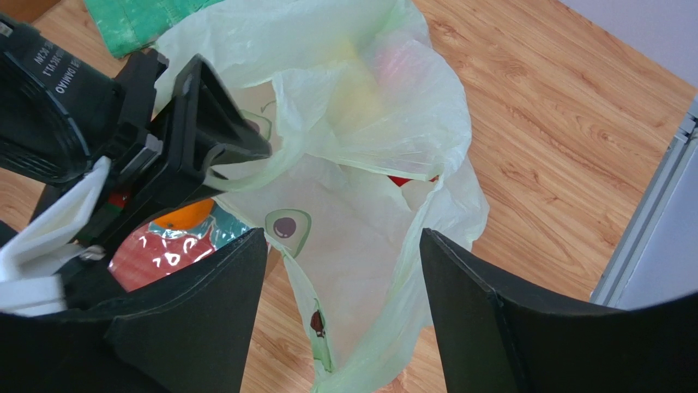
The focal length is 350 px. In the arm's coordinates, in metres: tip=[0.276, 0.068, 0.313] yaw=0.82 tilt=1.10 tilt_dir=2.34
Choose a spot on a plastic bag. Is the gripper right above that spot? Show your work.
Plastic bag: at (360, 106)
Going straight down, the gripper lands at: (321, 259)
Offset right in the picture: about 0.036 m
Offset up in the picture: about 0.153 m
Picture right, in the arm's axes = (cos(yaw), sin(yaw)) = (cos(0.82), sin(0.82)) = (0.682, 0.731)
Picture up, in the arm's axes = (-sin(yaw), cos(yaw)) = (-0.731, 0.682)
Move = offset right * picture right + offset up * picture up = 0.036 * (0.682, 0.731) + 0.153 * (-0.731, 0.682) = (-0.087, 0.131) m
Goal = tip + move = (0.276, 0.068) + (-0.087, 0.131) = (0.189, 0.199) m
Distance to move = sqrt((-0.087)^2 + 0.131^2) = 0.157 m
Lined up (within 0.02 m)? 0.157 >= 0.02, so no
